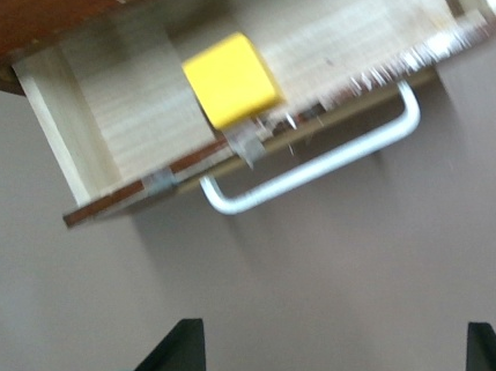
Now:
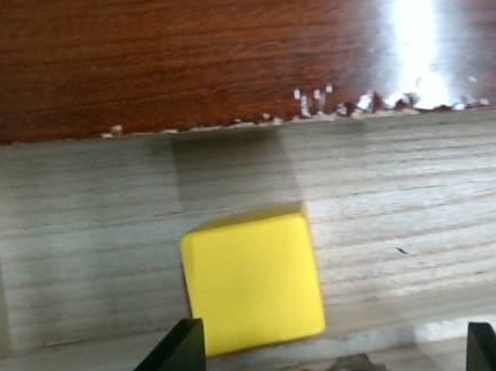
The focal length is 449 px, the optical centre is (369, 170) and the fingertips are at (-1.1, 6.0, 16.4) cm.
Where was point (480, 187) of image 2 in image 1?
[366, 6]
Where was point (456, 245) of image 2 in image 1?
[364, 50]
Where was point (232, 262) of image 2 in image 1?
[213, 72]
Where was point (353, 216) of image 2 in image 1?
[292, 52]
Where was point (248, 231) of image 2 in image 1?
[215, 52]
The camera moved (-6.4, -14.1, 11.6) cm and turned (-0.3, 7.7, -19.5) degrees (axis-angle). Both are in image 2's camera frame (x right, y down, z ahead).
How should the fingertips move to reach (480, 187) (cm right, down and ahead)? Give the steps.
Match in image 1: (366, 6)
Lens distortion: small
With the camera's turn undone = (366, 6) rotated by (0.3, -7.7, 19.5) degrees = (362, 1)
Shift in y = 1 - 187 = -186 px
Pixels from centre = 1 - 170 = -169 px
Depth = (focal length · move down - pixels from centre · move ahead) / shift = (449 · (-14.1) - (-169) · 11.6) / (-186) = (-6330.9 - (-1960.4)) / (-186) = -4370.5 / (-186) = 23.5 cm
Right of the camera = (x - centre x) · depth / focal length = (480 - 369) · 23.5 / 449 = 5.8 cm
Down from the camera = (y - centre y) · depth / focal length = (187 - 170) · 23.5 / 449 = 0.9 cm
Offset = (right, down, depth) - fingertips = (5.8, 0.9, 23.5) - (-1.1, 6.0, 16.4) = (6.9, -5.1, 7.1) cm
Would closing now pinch that exact spot? no
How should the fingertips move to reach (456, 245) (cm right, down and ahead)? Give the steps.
Match in image 1: (364, 50)
Lens distortion: small
With the camera's turn undone = (364, 50) rotated by (0.3, -7.7, 19.5) degrees = (346, 42)
Shift in y = 42 - 245 = -203 px
Pixels from centre = 42 - 170 = -128 px
Depth = (focal length · move down - pixels from centre · move ahead) / shift = (449 · (-14.1) - (-128) · 11.6) / (-203) = (-6330.9 - (-1484.8)) / (-203) = -4846.1 / (-203) = 23.9 cm
Right of the camera = (x - centre x) · depth / focal length = (456 - 369) · 23.9 / 449 = 4.6 cm
Down from the camera = (y - centre y) · depth / focal length = (245 - 170) · 23.9 / 449 = 4.0 cm
Offset = (right, down, depth) - fingertips = (4.6, 4.0, 23.9) - (-1.1, 6.0, 16.4) = (5.7, -2.0, 7.5) cm
Would closing now pinch that exact spot? no
